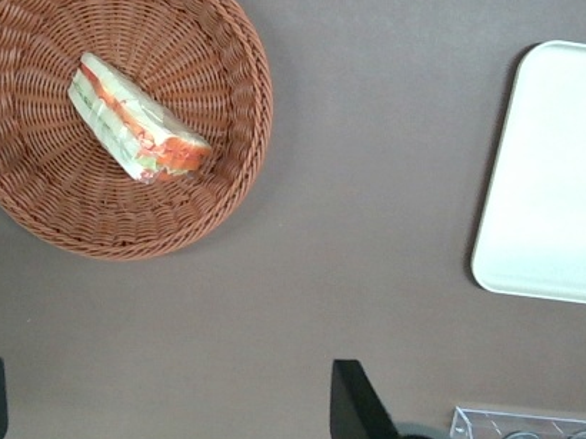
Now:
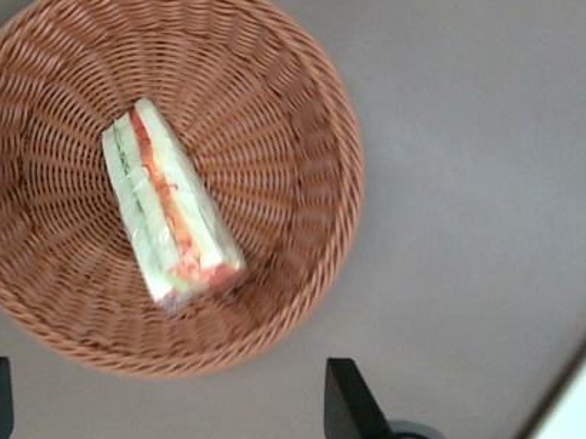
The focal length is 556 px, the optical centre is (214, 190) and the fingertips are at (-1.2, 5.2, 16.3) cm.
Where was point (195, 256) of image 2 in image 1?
[150, 139]
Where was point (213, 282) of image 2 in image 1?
[170, 153]
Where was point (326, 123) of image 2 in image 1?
[219, 16]
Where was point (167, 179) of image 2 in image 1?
[117, 98]
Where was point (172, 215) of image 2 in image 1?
[127, 120]
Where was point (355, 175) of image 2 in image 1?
[254, 45]
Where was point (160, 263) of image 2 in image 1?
[129, 153]
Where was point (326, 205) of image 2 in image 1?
[246, 77]
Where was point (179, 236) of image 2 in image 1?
[136, 131]
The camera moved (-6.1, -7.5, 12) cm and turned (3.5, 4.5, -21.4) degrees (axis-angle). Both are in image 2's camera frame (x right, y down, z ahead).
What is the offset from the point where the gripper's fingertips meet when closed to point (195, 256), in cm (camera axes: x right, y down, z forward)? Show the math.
In image 1: (150, 139)
Lens distortion: small
With the camera's turn undone = (150, 139) rotated by (-3.5, -4.5, 21.4) degrees = (124, 144)
Parallax in y = 144 − 256 = -112 px
Pixels from centre = 144 − 190 = -46 px
Depth = (focal length × move down − pixels from centre × move ahead) ÷ parallax = (556 × (-7.5) − (-46) × 12) ÷ (-112) = (-4170 − (-552)) ÷ (-112) = -3618 ÷ (-112) = 32.3 cm
Right of the camera = (x − centre x) × depth ÷ focal length = (195 − 214) × 32.3 ÷ 556 = -1.1 cm
Down from the camera = (y − centre y) × depth ÷ focal length = (256 − 190) × 32.3 ÷ 556 = 3.8 cm
From the fingertips = (right, down, depth) − fingertips = (-1.1, 3.8, 32.3) − (-1.2, 5.2, 16.3) = (0.1, -1.4, 16.0) cm
Is that point where the fingertips would close? no
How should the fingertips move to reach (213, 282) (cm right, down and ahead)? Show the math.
In image 1: (170, 153)
Lens distortion: small
With the camera's turn undone = (170, 153) rotated by (-3.5, -4.5, 21.4) degrees = (137, 164)
Parallax in y = 164 − 282 = -118 px
Pixels from centre = 164 − 190 = -26 px
Depth = (focal length × move down − pixels from centre × move ahead) ÷ parallax = (556 × (-7.5) − (-26) × 12) ÷ (-118) = (-4170 − (-312)) ÷ (-118) = -3858 ÷ (-118) = 32.7 cm
Right of the camera = (x − centre x) × depth ÷ focal length = (213 − 214) × 32.7 ÷ 556 = -0.1 cm
Down from the camera = (y − centre y) × depth ÷ focal length = (282 − 190) × 32.7 ÷ 556 = 5.4 cm
From the fingertips = (right, down, depth) − fingertips = (-0.1, 5.4, 32.7) − (-1.2, 5.2, 16.3) = (1.1, 0.2, 16.4) cm
Is that point where the fingertips would close? no
